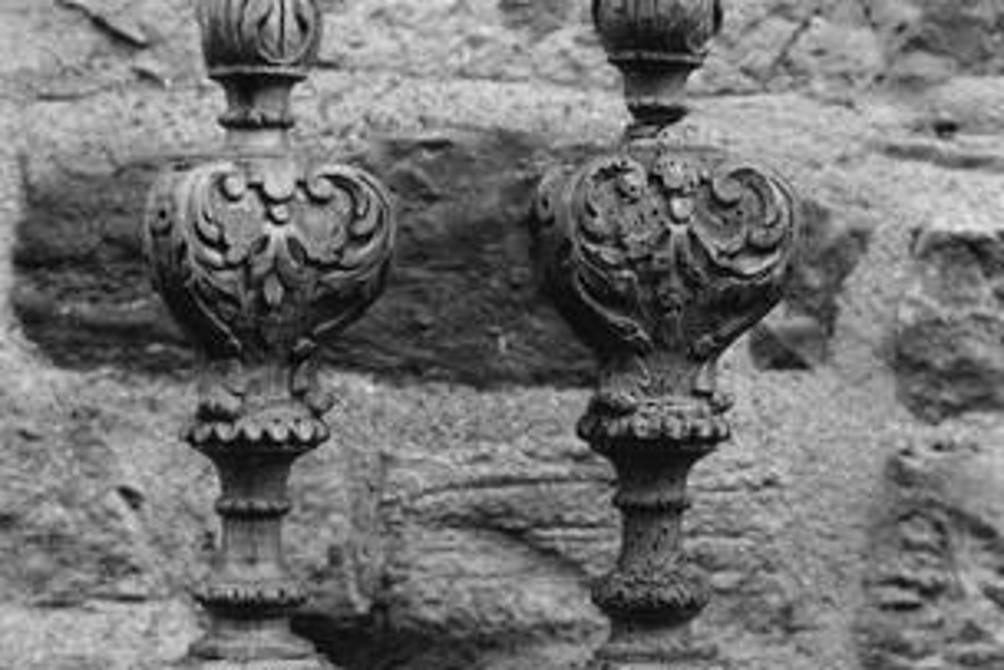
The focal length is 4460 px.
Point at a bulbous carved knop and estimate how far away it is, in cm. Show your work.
Position in the image: (665, 252)
Endpoints: (536, 249), (790, 252)
Apparent size = sqrt((790 - 536)**2 + (252 - 249)**2) = 254 px
Real size ~ 11.4 cm
Depth = focal length * real size / apparent size = 4460 * 11.4 / 254 = 200.2 cm
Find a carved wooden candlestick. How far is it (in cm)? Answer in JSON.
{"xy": [665, 292], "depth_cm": 199.7}
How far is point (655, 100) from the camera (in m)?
2.025
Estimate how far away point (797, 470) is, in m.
2.295
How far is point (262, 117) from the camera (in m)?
2.009
